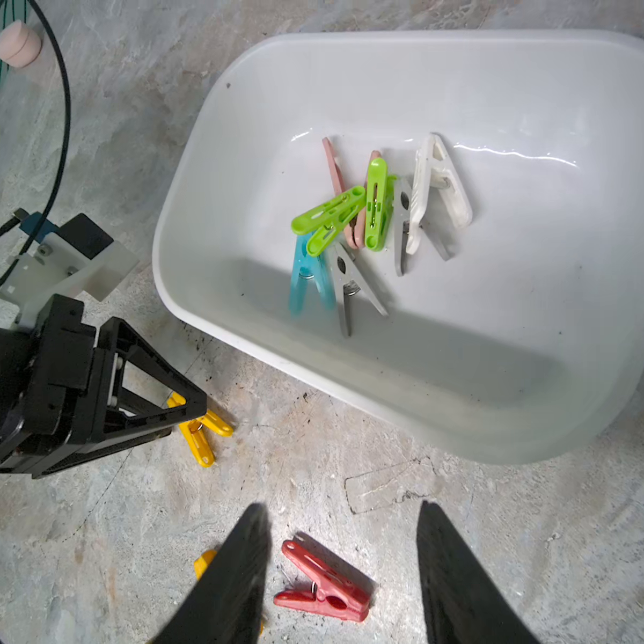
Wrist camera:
Should the TCP slide left or right to align with the green clothespin at pixel <380, 182>? Answer: right
Which way is the white clothespin at pixel <434, 166> from the fingertips, left or right, and how far (cm)? Use signs: + is right. Answer: 5.8
find the forward offset of the white clothespin at pixel <434, 166> from the fingertips along the approach axis
Measure in cm. Answer: 16.6
Please estimate the fingertips' distance from the red clothespin at pixel <334, 598>. Measure in cm. Answer: 13.9
